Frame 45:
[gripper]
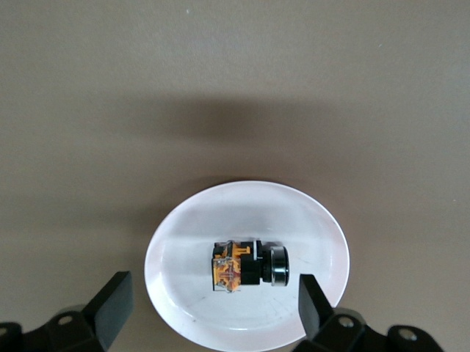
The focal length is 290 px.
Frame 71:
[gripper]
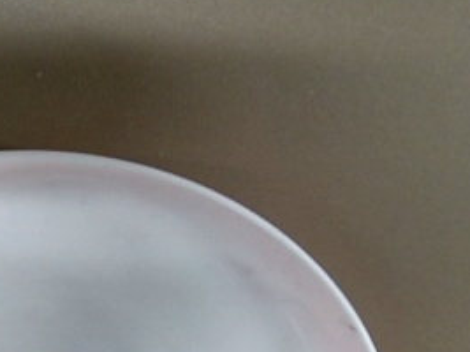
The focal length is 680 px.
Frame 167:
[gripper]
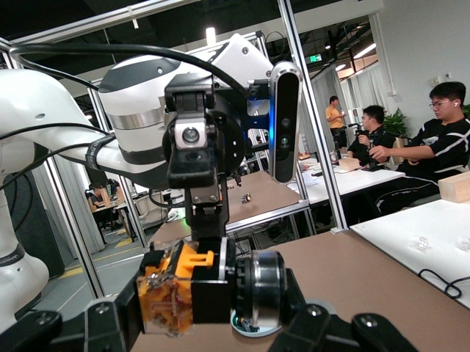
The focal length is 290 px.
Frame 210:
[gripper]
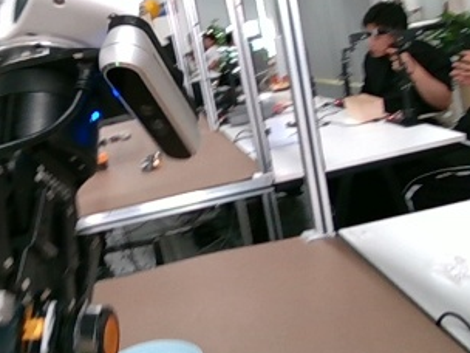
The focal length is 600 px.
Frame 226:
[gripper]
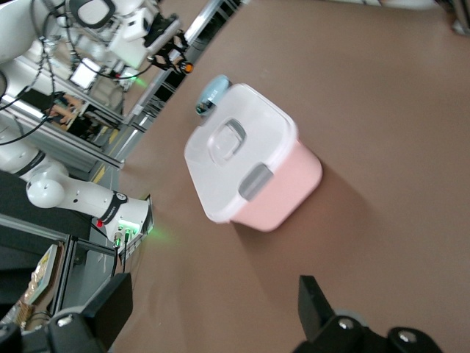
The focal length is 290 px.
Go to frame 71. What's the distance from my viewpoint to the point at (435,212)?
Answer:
approximately 18.3 centimetres
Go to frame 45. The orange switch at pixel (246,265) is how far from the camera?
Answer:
approximately 23.8 centimetres
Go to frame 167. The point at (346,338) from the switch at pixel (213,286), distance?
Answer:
approximately 5.4 centimetres
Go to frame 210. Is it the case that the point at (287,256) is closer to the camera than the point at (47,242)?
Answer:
no
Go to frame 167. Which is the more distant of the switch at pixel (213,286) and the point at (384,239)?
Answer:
the point at (384,239)
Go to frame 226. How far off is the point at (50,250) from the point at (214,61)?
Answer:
approximately 146.6 centimetres
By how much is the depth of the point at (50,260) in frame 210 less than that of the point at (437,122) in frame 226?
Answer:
9.5 centimetres
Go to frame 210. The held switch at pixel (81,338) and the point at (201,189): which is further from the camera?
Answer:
the point at (201,189)
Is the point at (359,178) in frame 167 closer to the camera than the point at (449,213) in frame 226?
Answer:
no
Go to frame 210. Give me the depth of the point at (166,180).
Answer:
approximately 235.9 centimetres
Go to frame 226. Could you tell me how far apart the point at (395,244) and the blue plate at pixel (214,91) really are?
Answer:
approximately 90.1 centimetres
